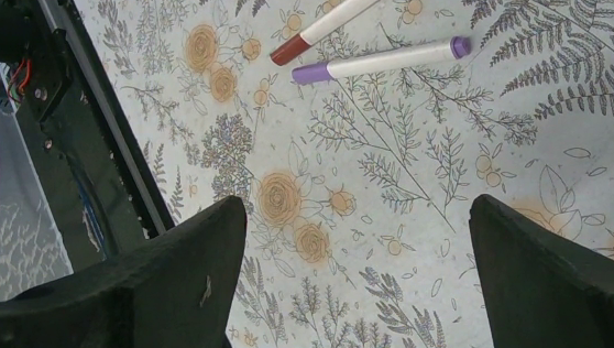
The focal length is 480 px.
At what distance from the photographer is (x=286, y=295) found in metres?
0.352

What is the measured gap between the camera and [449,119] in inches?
10.73

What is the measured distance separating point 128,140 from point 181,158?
0.268 ft

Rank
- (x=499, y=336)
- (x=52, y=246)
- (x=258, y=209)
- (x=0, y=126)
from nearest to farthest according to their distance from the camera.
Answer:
(x=499, y=336)
(x=258, y=209)
(x=52, y=246)
(x=0, y=126)

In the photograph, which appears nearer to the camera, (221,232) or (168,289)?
(168,289)

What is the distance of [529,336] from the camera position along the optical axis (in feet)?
0.313

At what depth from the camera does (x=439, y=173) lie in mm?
277

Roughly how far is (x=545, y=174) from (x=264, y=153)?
19.9cm

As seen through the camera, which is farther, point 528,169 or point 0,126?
point 0,126

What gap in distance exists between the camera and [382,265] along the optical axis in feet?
0.993

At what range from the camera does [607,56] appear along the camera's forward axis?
0.220 m

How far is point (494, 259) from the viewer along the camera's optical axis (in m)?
0.120

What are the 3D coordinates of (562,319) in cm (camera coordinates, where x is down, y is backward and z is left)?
(2.5, -7.8, -4.4)

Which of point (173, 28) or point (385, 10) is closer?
point (385, 10)

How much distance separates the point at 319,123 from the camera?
330mm

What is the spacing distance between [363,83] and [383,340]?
0.543 ft

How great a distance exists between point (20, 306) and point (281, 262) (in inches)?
11.34

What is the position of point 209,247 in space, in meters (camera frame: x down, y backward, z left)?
(0.017, -0.118, 0.023)

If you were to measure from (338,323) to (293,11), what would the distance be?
220mm

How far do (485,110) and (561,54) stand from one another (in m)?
0.049

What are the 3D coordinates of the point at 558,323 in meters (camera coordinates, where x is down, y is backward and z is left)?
(0.026, -0.081, -0.044)

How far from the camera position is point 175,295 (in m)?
0.098

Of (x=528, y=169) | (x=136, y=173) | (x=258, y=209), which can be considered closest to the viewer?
(x=528, y=169)
